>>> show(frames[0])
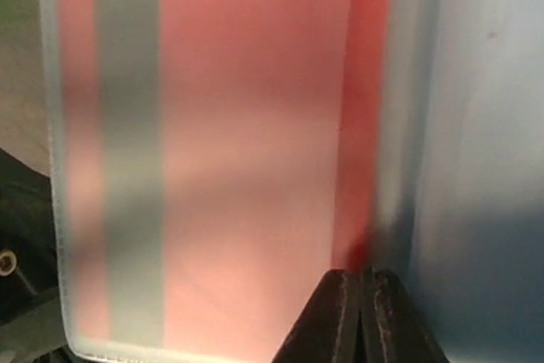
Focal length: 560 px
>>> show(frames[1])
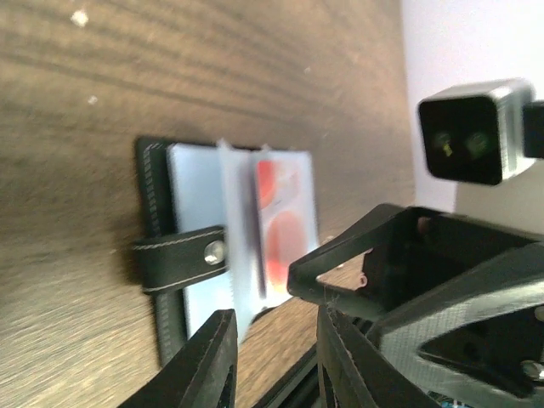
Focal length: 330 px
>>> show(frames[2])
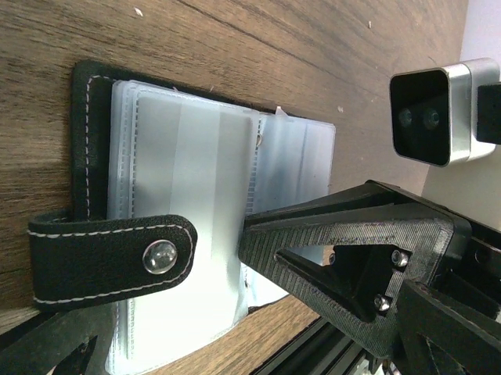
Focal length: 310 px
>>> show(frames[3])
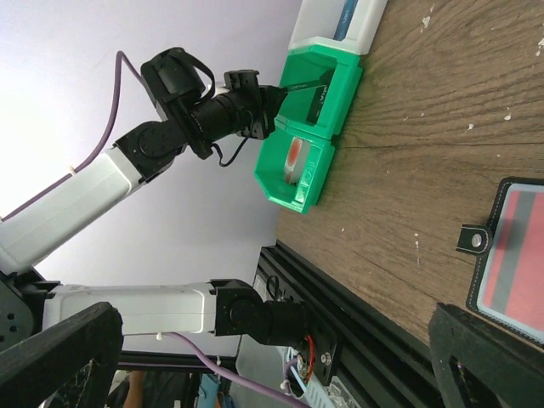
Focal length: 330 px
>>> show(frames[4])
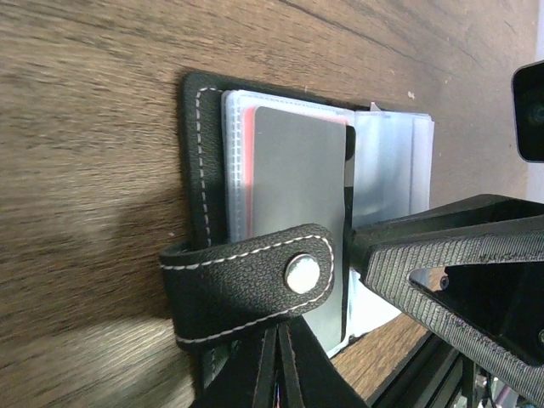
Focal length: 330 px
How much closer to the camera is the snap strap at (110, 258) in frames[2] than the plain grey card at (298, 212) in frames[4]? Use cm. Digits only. 3.0
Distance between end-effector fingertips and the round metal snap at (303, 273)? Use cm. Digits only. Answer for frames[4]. 2.4
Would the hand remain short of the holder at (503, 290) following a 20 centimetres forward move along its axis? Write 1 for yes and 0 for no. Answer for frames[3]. 0
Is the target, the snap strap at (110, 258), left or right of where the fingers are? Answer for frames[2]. left
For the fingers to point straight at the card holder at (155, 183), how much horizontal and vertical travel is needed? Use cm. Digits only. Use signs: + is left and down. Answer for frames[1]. 5.2, -2.1
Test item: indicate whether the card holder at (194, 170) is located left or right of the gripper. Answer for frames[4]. left
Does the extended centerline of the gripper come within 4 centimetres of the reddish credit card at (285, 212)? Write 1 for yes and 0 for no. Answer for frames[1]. 1
